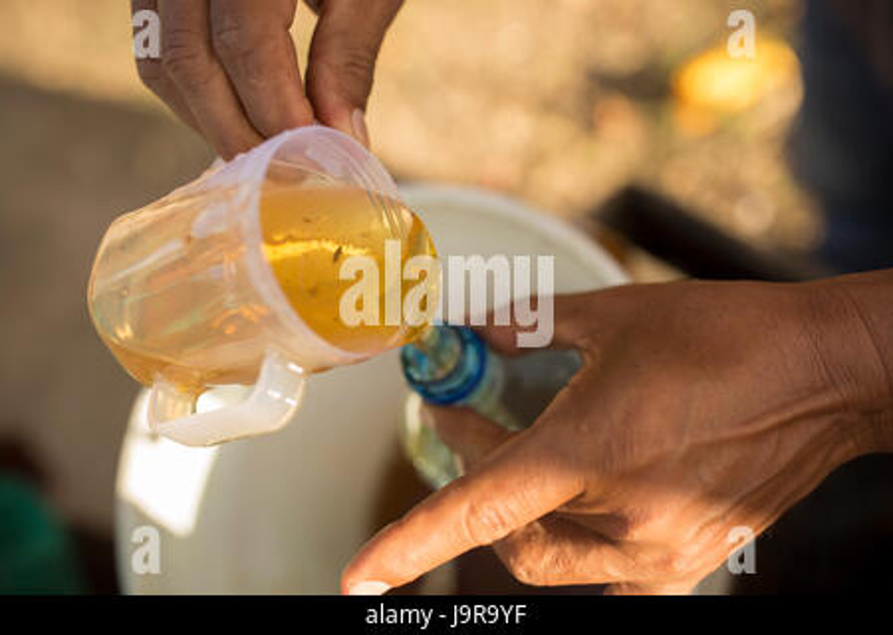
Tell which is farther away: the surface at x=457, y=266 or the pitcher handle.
the surface at x=457, y=266

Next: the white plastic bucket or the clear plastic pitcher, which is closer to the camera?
the clear plastic pitcher

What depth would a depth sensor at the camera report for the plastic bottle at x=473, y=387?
around 436 millimeters

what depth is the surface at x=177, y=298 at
around 364 millimeters

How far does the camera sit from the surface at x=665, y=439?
around 388 millimeters

